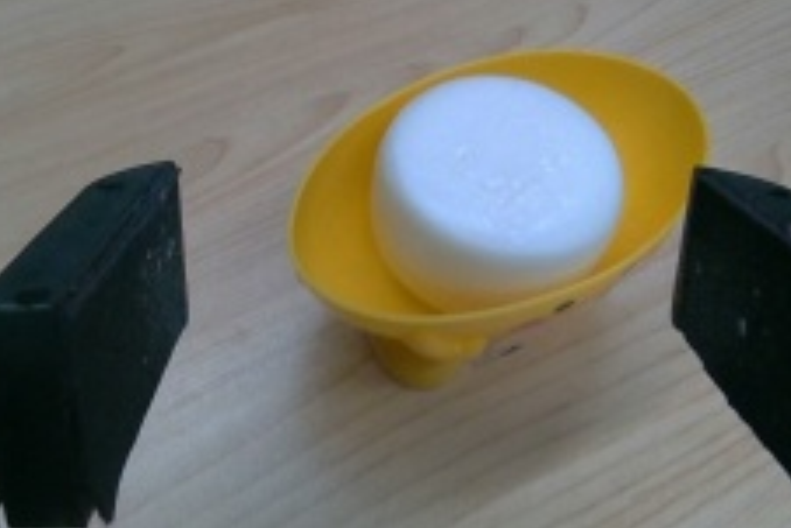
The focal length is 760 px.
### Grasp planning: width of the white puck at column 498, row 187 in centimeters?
6.3

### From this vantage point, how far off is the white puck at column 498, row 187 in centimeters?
18.9

